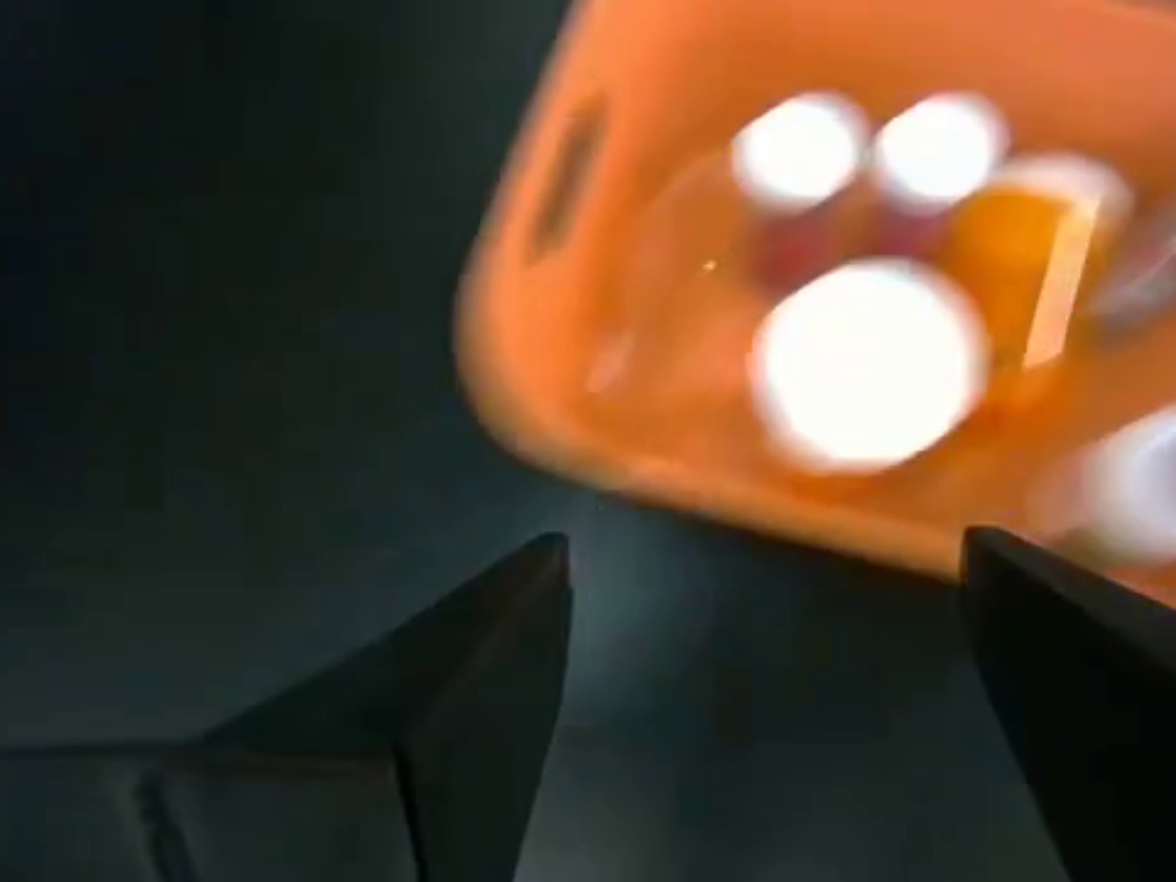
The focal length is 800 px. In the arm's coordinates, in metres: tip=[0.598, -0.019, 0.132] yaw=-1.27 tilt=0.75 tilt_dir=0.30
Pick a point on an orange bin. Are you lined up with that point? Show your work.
Orange bin: pixel (1118, 77)
Spot straight below the gripper: (746, 665)
Error right in the picture ~ 0.091 m
Error up in the picture ~ 0.133 m
Picture right, in the arm's axes = (cos(yaw), sin(yaw)) = (cos(-1.27), sin(-1.27)) = (0.296, -0.955)
Picture up, in the arm's axes = (-sin(yaw), cos(yaw)) = (0.955, 0.296)
Move = error right * picture right + error up * picture up = 0.091 * (0.296, -0.955) + 0.133 * (0.955, 0.296) = (0.154, -0.048) m
Goal = tip + move = (0.598, -0.019) + (0.154, -0.048) = (0.752, -0.067) m
Length of the move = sqrt(0.154**2 + (-0.048)**2) = 0.161 m
Lined up (within 0.02 m)? 0.161 >= 0.02, so no
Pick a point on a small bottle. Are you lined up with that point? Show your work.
Small bottle: pixel (939, 148)
Spot straight below the gripper: (746, 665)
Error right in the picture ~ 0.045 m
Error up in the picture ~ 0.116 m
Picture right, in the arm's axes = (cos(yaw), sin(yaw)) = (cos(-1.27), sin(-1.27)) = (0.296, -0.955)
Picture up, in the arm's axes = (-sin(yaw), cos(yaw)) = (0.955, 0.296)
Move = error right * picture right + error up * picture up = 0.045 * (0.296, -0.955) + 0.116 * (0.955, 0.296) = (0.124, -0.009) m
Goal = tip + move = (0.598, -0.019) + (0.124, -0.009) = (0.722, -0.028) m
Length of the move = sqrt(0.124**2 + (-0.009)**2) = 0.124 m
Lined up (within 0.02 m)? 0.124 >= 0.02, so no
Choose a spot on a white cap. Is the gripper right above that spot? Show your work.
White cap: pixel (873, 346)
Spot straight below the gripper: (746, 665)
Error right in the picture ~ 0.025 m
Error up in the picture ~ 0.059 m
Picture right, in the arm's axes = (cos(yaw), sin(yaw)) = (cos(-1.27), sin(-1.27)) = (0.296, -0.955)
Picture up, in the arm's axes = (-sin(yaw), cos(yaw)) = (0.955, 0.296)
Move = error right * picture right + error up * picture up = 0.025 * (0.296, -0.955) + 0.059 * (0.955, 0.296) = (0.064, -0.006) m
Goal = tip + move = (0.598, -0.019) + (0.064, -0.006) = (0.662, -0.025) m
Length of the move = sqrt(0.064**2 + (-0.006)**2) = 0.064 m
Lined up (within 0.02 m)? 0.064 >= 0.02, so no
